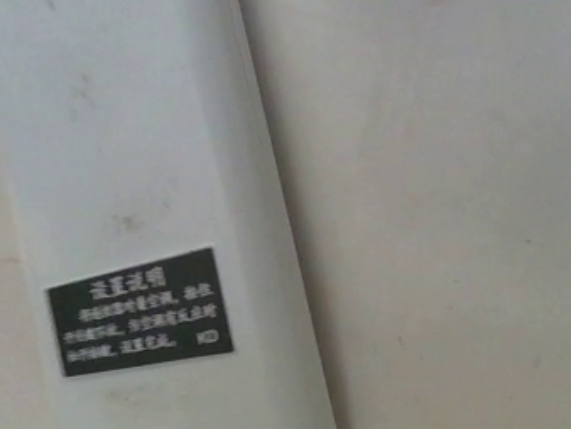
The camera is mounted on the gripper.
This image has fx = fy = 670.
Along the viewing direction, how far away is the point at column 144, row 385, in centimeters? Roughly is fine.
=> 11 centimeters.
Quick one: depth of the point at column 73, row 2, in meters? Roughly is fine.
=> 0.12 meters.
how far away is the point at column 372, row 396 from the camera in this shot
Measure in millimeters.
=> 115 millimeters.
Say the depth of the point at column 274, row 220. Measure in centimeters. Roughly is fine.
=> 11 centimeters.
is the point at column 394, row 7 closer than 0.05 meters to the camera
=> No.
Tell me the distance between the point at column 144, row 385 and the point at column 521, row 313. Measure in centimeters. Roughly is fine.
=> 6 centimeters.
